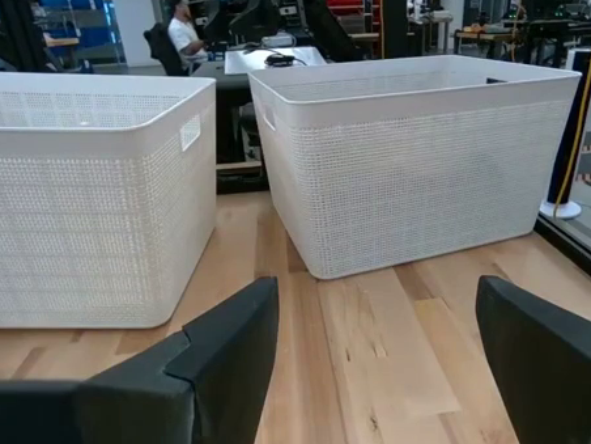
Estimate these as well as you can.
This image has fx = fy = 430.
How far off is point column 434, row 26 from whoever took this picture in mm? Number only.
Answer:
5260
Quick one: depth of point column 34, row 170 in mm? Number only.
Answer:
367
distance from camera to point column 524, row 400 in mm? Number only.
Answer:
80
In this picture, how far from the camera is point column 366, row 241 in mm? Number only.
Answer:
498
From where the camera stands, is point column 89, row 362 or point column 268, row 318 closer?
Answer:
point column 268, row 318
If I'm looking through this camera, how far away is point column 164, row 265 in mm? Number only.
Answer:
434
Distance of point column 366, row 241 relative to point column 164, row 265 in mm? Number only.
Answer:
225
